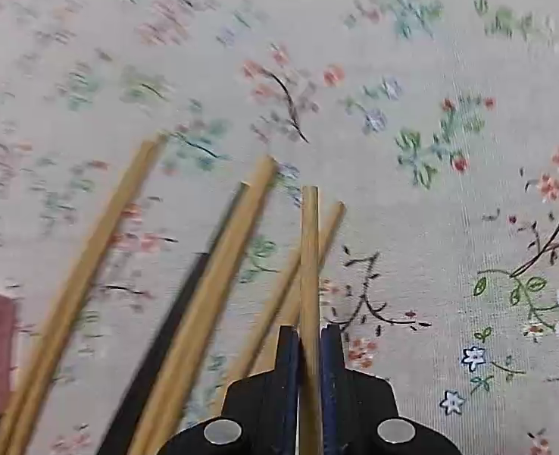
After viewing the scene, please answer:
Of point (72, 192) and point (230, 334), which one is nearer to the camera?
point (230, 334)

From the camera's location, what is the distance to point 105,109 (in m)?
0.258

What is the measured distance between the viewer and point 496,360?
151mm

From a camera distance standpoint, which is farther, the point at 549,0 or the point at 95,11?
the point at 95,11

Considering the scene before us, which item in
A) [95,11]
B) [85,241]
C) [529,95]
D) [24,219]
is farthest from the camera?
[95,11]

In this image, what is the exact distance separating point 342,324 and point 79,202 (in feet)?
0.520

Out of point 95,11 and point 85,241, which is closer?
point 85,241

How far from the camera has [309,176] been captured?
0.662ft

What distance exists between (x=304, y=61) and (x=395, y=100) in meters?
0.053

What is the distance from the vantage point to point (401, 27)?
0.210 m

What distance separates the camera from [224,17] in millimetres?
249

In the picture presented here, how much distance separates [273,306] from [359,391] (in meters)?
0.095

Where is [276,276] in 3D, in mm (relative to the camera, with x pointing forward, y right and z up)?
(192, -1, -20)

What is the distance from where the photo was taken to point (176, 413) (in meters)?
0.184

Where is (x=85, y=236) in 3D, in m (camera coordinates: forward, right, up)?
(0.234, -0.103, -0.005)

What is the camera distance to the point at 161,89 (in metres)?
0.247

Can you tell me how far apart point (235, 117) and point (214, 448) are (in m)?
0.175

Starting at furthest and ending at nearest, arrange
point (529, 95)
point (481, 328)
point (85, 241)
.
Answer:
1. point (85, 241)
2. point (529, 95)
3. point (481, 328)

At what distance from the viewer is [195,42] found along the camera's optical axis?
0.824 feet

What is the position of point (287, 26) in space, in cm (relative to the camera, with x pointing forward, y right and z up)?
(23.3, 0.3, 10.7)

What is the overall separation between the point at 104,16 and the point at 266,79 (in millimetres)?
153

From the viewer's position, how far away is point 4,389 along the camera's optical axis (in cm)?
21.7

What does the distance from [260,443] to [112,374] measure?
0.147 m
